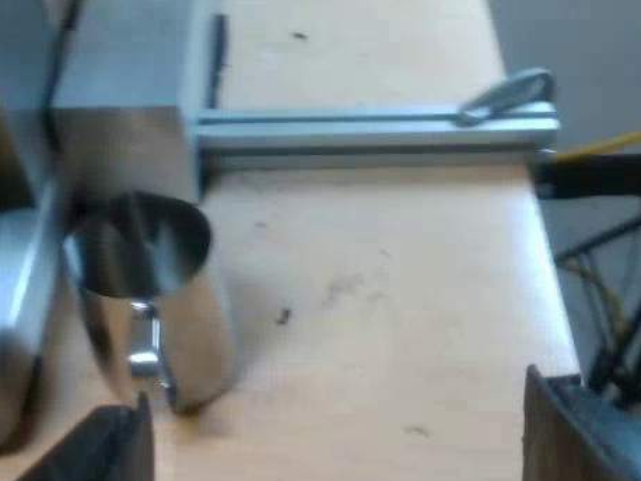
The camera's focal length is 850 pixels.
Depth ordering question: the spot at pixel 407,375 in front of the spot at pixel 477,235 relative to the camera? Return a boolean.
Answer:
True
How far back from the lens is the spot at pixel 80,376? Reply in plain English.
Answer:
The camera sees the spot at pixel 80,376 at a depth of 47.2 centimeters.
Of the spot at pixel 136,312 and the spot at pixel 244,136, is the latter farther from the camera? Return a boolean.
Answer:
True
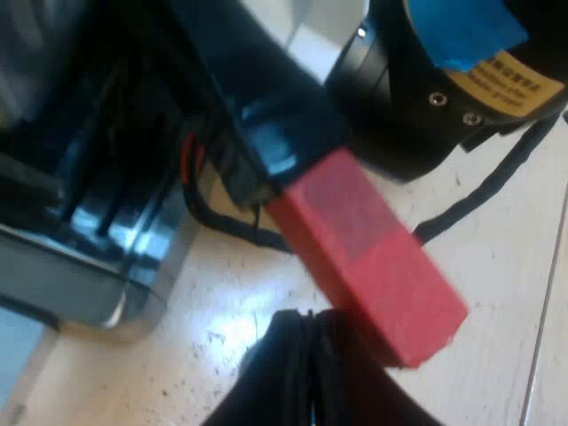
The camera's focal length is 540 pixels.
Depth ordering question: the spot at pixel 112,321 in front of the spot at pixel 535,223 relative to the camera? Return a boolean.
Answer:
True
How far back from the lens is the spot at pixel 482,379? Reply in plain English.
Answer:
The camera sees the spot at pixel 482,379 at a depth of 32.7 centimeters.
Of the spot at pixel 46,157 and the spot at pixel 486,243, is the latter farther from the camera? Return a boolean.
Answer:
True
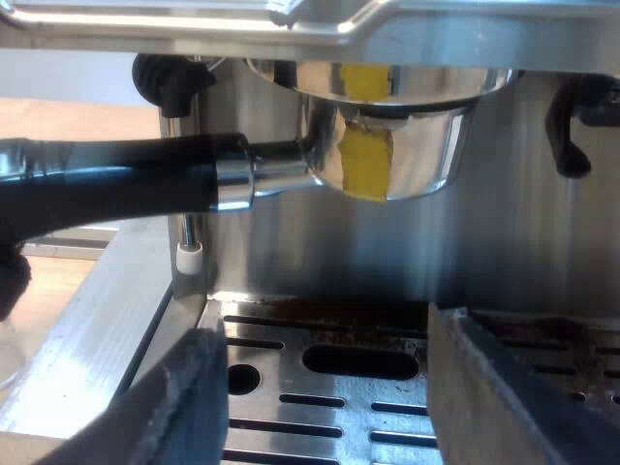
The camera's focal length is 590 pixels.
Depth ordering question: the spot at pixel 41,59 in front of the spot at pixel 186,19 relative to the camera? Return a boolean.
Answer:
False
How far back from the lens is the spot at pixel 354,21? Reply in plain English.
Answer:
The camera sees the spot at pixel 354,21 at a depth of 13.3 centimeters.
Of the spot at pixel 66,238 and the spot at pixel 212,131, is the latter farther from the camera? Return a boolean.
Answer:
False
